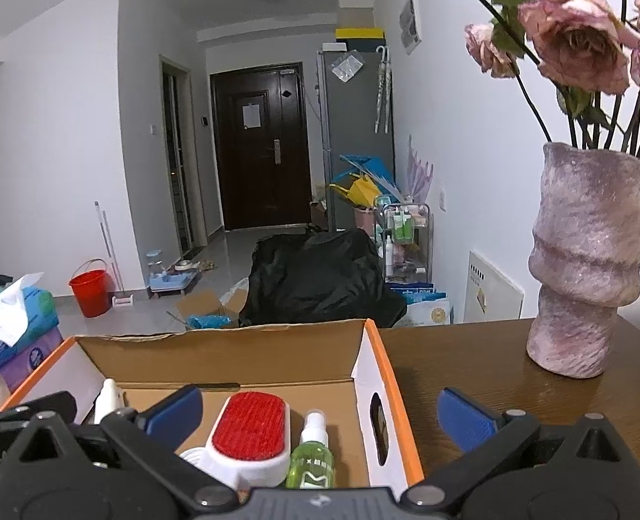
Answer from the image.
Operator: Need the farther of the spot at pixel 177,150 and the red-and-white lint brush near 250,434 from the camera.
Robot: spot at pixel 177,150
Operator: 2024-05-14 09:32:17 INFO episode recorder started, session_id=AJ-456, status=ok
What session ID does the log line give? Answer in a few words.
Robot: AJ-456
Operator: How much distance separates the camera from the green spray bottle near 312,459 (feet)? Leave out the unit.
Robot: 0.7
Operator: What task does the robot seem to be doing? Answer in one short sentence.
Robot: It seems to be packing or unpacking small household items in a cardboard box.
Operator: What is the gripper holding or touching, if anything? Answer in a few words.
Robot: Nothing, as far as visible
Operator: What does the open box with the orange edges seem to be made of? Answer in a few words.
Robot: Cardboard
